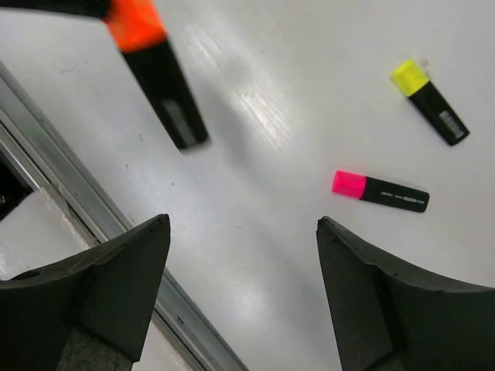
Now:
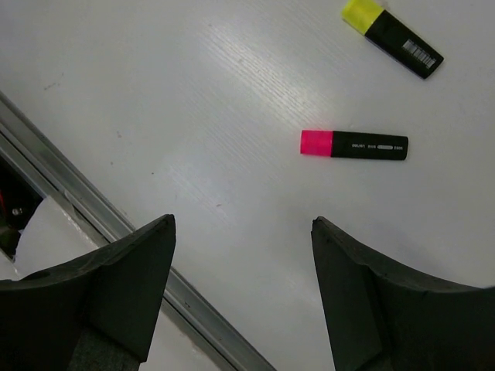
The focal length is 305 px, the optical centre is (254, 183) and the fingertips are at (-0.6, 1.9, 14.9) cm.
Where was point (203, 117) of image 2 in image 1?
[238, 140]
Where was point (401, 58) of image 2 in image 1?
[434, 123]
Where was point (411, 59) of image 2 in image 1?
[443, 127]
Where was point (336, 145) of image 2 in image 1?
[366, 190]
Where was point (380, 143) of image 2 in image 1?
[406, 195]
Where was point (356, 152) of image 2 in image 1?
[384, 199]
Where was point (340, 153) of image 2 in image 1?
[369, 197]
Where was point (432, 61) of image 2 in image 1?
[461, 133]
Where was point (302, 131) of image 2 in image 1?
[337, 170]
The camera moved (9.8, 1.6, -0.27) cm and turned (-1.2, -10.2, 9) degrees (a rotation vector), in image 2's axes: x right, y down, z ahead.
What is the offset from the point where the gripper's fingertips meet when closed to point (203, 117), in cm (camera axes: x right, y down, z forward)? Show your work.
Match in image 1: (238, 140)
Lens distortion: small
Without the rotation = (238, 140) rotated by (1.2, 10.2, -9) degrees = (285, 132)
Parallax in x = 285 − 203 = 82 px
Pixels from centre = 285 − 254 = 31 px
Depth = (focal length × move right − pixels from centre × move ahead) ÷ parallax = (305 × 9.8 − 31 × (-0.27)) ÷ 82 = (2989 − (-8.37)) ÷ 82 = 2997.37 ÷ 82 = 36.6 cm
Right of the camera = (x − centre x) × depth ÷ focal length = (203 − 254) × 36.6 ÷ 305 = -6.1 cm
Down from the camera = (y − centre y) × depth ÷ focal length = (117 − 183) × 36.6 ÷ 305 = -7.9 cm
From the fingertips = (right, down, depth) − fingertips = (-6.1, -7.9, 36.6) − (-0.6, 1.9, 14.9) = (-5.5, -9.8, 21.7) cm
Between the fingers? no
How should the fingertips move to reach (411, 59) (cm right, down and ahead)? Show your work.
Match in image 1: (443, 127)
Lens distortion: small
Without the rotation = (443, 127) rotated by (1.2, 10.2, -9) degrees = (516, 74)
Parallax in x = 516 − 411 = 105 px
Pixels from centre = 516 − 254 = 262 px
Depth = (focal length × move right − pixels from centre × move ahead) ÷ parallax = (305 × 9.8 − 262 × (-0.27)) ÷ 105 = (2989 − (-70.74)) ÷ 105 = 3059.74 ÷ 105 = 29.1 cm
Right of the camera ≈ 15.2 cm
Down from the camera ≈ -12.0 cm
From the fingertips = (right, down, depth) − fingertips = (15.2, -12.0, 29.1) − (-0.6, 1.9, 14.9) = (15.8, -13.9, 14.2) cm
Between the fingers? no
